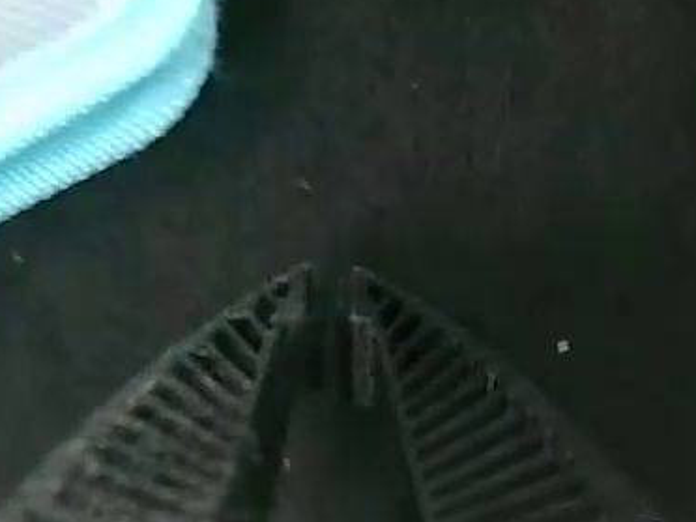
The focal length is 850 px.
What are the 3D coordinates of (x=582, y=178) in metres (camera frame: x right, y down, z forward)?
(0.040, -0.014, 0.142)

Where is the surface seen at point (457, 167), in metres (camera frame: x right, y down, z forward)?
(0.018, -0.016, 0.142)

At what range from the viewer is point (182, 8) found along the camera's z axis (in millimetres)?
122

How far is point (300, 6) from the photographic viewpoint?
140 mm

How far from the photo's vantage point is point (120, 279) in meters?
0.14

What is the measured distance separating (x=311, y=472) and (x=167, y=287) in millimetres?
38

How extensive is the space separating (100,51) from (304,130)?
0.04 m

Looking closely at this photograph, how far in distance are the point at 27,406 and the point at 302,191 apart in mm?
57

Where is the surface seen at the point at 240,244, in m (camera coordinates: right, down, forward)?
(-0.018, -0.003, 0.143)

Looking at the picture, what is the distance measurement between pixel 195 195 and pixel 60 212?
2.2 centimetres

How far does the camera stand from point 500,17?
14.0cm

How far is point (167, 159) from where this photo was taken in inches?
5.58

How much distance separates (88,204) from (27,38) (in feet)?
0.09

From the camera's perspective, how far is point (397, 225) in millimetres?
143

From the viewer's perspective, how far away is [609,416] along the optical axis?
145mm

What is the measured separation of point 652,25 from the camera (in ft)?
0.46

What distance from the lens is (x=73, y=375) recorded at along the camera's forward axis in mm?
144

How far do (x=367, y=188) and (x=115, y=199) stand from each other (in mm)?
42
